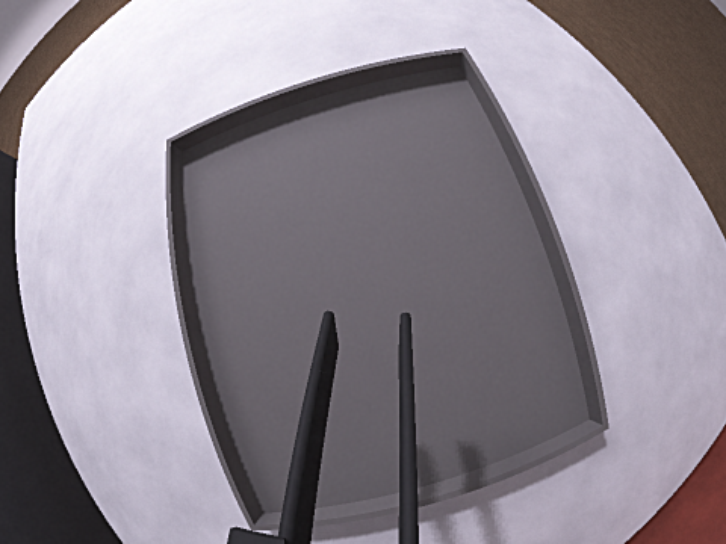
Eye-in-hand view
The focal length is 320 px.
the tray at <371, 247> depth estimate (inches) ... 8.3
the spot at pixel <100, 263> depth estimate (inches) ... 9.4
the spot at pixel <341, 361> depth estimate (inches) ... 7.9
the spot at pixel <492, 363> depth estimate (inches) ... 7.5
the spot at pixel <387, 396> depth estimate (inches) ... 7.6
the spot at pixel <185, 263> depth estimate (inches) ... 8.5
